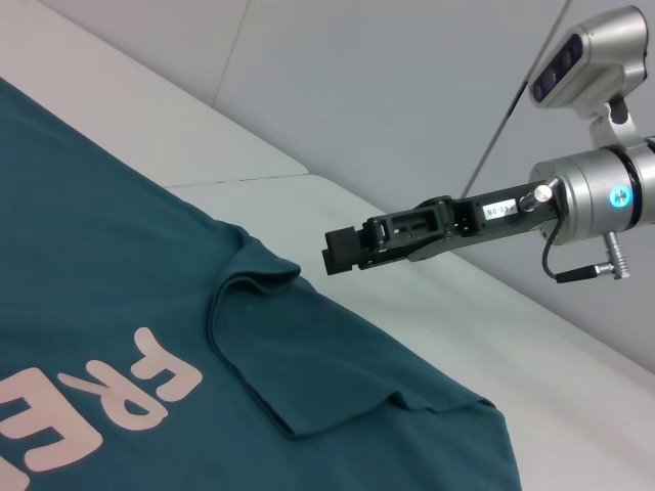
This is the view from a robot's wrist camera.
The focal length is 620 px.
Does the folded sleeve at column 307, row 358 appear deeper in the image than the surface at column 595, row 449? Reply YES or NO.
NO
